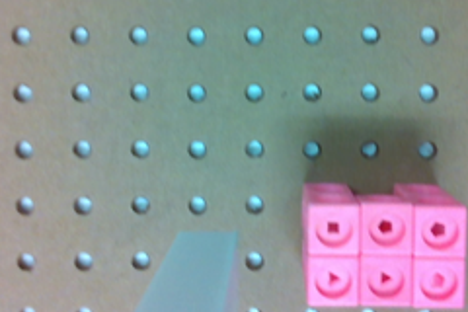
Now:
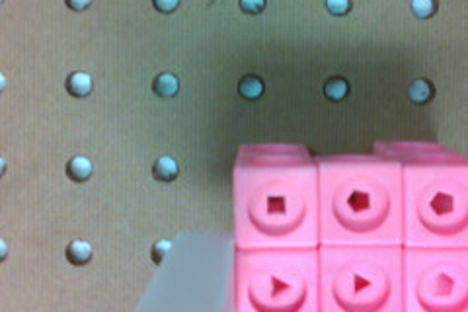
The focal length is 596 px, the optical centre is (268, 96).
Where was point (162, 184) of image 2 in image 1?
[252, 215]
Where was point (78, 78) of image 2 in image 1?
[196, 145]
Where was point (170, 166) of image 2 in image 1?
[257, 203]
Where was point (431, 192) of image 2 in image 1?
[431, 222]
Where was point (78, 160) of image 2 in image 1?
[196, 199]
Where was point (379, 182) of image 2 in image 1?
[398, 215]
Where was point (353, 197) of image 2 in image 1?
[382, 224]
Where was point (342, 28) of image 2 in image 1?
[372, 109]
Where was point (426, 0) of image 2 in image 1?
[429, 89]
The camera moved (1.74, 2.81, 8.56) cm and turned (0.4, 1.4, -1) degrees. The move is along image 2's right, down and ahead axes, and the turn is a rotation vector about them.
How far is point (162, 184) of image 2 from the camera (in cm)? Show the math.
Same point in image 1: (252, 215)
Lens distortion: small
With the camera's turn undone = (252, 215) rotated by (-0.4, -1.4, 1) degrees = (235, 219)
Shift in x = 235 − 162 = 73 px
Pixels from centre = 235 − 268 = -33 px
Depth = (focal length × move right − pixels from centre × move ahead) / shift = (596 × 1.74 − (-33) × 8.56) / 73 = (1037.04 − (-282.48)) / 73 = 1319.52 / 73 = 18.1 cm
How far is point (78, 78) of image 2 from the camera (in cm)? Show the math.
Same point in image 1: (196, 145)
Lens distortion: small
With the camera's turn undone = (196, 145) rotated by (-0.4, -1.4, 1) degrees = (180, 148)
Shift in x = 180 − 78 = 102 px
Pixels from centre = 180 − 268 = -88 px
Depth = (focal length × move right − pixels from centre × move ahead) / shift = (596 × 1.74 − (-88) × 8.56) / 102 = (1037.04 − (-753.28)) / 102 = 1790.32 / 102 = 17.6 cm
